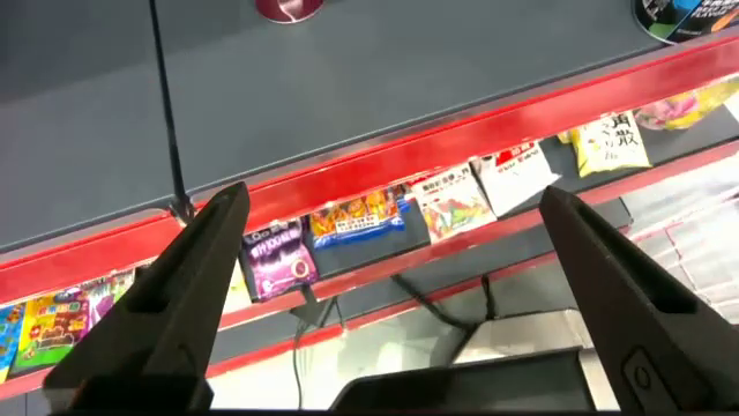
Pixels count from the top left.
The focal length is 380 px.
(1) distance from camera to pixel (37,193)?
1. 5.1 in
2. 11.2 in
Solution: 2
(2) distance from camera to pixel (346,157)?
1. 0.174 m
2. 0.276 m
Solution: 2
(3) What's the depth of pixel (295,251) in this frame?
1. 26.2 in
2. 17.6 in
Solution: 1
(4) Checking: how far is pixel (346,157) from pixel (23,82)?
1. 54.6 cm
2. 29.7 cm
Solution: 2
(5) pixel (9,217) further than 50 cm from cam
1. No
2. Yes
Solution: 1
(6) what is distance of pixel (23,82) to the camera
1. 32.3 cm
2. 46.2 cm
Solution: 1
